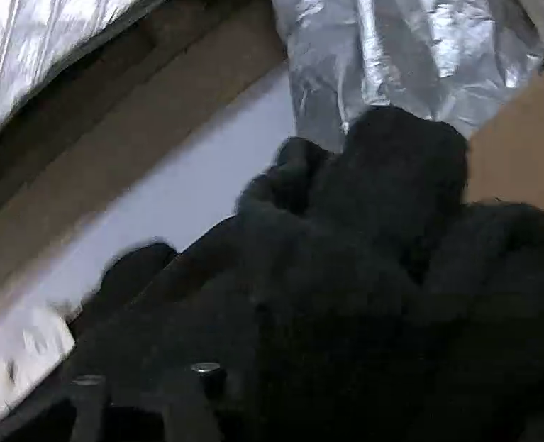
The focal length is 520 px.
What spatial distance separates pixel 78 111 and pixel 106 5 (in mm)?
158

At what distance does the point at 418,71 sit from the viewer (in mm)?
668

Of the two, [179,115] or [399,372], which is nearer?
[399,372]

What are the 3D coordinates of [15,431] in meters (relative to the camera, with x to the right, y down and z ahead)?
(-0.044, 0.033, 0.075)

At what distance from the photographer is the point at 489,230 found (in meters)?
0.088

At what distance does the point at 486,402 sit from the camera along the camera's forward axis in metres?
0.078

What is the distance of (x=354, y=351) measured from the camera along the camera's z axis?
82 mm

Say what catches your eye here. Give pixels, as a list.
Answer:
- crumpled mound (415, 246)

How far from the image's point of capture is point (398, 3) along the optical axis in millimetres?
662

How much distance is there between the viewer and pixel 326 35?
2.295 ft

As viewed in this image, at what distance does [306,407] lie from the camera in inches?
3.29

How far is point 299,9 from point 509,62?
30.1 cm

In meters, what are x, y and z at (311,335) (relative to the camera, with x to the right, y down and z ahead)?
(0.006, 0.018, 0.084)

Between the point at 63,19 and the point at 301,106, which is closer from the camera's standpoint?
the point at 63,19

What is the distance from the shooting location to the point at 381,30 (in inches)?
26.23

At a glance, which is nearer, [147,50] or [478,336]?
[478,336]

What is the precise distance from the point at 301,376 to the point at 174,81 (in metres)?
0.662

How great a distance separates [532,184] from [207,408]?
0.296m
